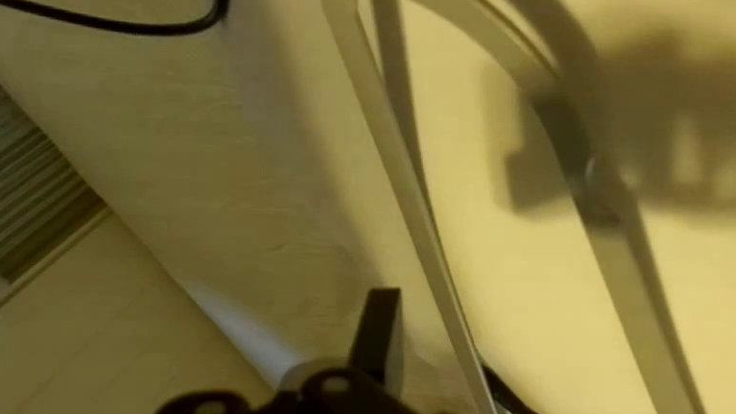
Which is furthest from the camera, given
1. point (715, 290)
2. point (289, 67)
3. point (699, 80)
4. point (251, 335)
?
point (251, 335)

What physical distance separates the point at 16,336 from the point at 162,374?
244mm

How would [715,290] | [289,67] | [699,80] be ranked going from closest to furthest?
[699,80]
[715,290]
[289,67]

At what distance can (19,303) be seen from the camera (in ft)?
4.121

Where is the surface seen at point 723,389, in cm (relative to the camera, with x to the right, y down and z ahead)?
(12.0, 6.2, 22.4)

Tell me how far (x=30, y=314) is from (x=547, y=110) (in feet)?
4.095

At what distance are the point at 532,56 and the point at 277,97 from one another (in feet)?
0.477

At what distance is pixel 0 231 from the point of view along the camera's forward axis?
1.204 meters

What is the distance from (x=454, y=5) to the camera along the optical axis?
18.7cm

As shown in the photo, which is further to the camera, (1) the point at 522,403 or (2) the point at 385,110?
(1) the point at 522,403

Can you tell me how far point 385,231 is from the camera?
0.308m

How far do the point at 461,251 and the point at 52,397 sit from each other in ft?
3.874

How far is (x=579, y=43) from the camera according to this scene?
0.173 m

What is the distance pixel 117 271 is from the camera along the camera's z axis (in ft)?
4.405

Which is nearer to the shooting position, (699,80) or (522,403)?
(699,80)

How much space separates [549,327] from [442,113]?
10.0 cm

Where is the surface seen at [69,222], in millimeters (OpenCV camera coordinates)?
(-510, 28, 1302)

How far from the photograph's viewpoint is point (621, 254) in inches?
8.19

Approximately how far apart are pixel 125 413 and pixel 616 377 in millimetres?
1214

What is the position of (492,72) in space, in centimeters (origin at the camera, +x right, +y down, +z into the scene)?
(3.6, -3.9, 20.2)

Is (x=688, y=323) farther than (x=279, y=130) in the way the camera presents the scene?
No

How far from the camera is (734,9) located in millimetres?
141

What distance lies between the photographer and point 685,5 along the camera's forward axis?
0.148 meters
